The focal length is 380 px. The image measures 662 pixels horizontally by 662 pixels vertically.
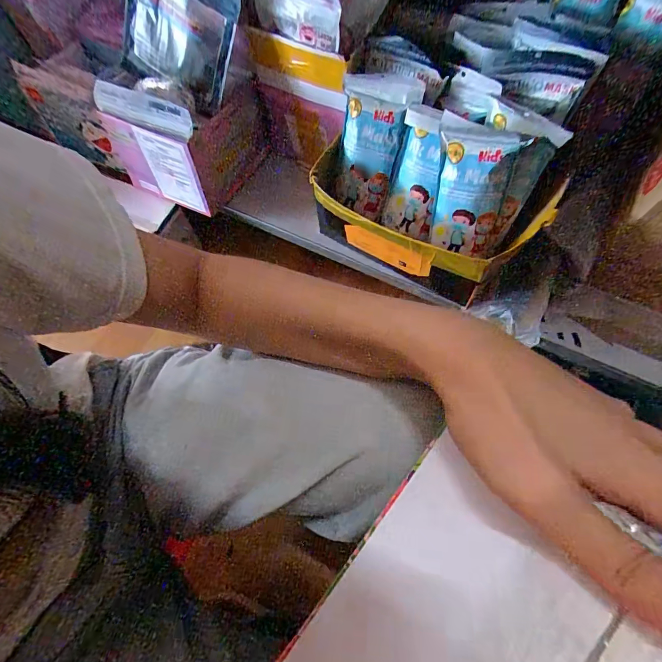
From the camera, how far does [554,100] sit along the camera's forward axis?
43.3 centimetres

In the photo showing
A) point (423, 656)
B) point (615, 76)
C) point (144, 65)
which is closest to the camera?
point (423, 656)

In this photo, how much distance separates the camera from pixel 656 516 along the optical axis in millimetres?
125

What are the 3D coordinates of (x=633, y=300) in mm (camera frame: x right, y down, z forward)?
(431, -44, 537)

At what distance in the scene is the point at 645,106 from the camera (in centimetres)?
43.1

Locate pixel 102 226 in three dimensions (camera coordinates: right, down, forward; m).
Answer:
(-0.132, -0.060, 0.218)

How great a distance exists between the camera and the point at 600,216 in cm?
48.0

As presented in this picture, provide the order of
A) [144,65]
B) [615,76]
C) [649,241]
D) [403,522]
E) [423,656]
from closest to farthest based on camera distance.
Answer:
[423,656] < [403,522] < [615,76] < [649,241] < [144,65]

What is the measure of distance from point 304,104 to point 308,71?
0.069 metres

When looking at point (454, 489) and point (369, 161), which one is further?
point (369, 161)

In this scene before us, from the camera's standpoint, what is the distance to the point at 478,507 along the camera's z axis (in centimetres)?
15.5

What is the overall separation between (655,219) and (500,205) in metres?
0.174

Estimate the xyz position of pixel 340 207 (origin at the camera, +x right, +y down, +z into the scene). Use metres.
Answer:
(0.012, -0.165, 0.504)

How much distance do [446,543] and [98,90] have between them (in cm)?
67.1

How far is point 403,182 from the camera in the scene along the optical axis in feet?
1.767

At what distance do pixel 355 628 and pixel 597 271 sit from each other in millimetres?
549

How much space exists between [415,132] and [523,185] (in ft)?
0.504

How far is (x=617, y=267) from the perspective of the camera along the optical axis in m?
0.508

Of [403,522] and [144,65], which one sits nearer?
[403,522]

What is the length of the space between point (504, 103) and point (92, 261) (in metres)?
0.480

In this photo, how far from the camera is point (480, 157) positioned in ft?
1.478

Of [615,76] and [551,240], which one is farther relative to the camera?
[551,240]

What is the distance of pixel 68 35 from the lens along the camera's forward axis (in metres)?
0.608
